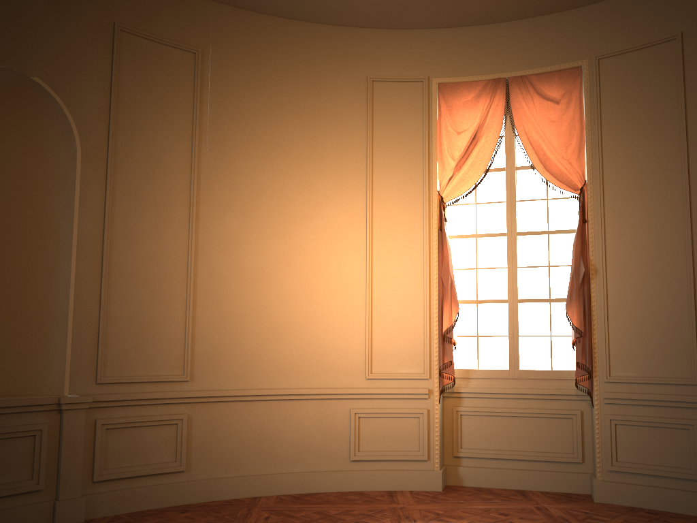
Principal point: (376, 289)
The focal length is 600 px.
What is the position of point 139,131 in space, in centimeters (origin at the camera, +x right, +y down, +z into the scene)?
(-190, -126, 483)

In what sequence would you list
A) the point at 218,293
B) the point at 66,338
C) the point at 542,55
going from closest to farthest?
the point at 66,338 < the point at 218,293 < the point at 542,55

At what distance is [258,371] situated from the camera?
5.17 metres

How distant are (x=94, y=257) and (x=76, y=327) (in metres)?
0.54

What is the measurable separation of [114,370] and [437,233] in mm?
2940

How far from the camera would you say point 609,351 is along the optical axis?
4.99 metres

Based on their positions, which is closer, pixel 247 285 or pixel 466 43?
pixel 247 285

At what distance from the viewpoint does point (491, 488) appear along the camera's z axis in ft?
17.7

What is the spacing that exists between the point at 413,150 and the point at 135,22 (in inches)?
101

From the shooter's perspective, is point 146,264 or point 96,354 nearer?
point 96,354

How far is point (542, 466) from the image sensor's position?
5.33 m

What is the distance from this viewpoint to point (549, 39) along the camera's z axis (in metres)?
5.45

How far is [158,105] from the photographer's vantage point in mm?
4946

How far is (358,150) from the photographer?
560 centimetres

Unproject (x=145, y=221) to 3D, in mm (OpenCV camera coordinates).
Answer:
(-1840, -539, 4808)

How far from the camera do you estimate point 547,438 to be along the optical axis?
5.34 m

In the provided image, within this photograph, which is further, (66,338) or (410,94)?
(410,94)

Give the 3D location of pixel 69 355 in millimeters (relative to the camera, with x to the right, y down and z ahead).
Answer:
(-2213, 474, 4357)

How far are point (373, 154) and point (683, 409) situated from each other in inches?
133

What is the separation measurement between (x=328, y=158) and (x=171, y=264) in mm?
1707

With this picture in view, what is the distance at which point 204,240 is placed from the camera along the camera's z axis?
5071mm

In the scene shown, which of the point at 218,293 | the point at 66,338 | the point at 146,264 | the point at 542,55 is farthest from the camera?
the point at 542,55

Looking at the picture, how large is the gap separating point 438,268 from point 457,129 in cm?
131
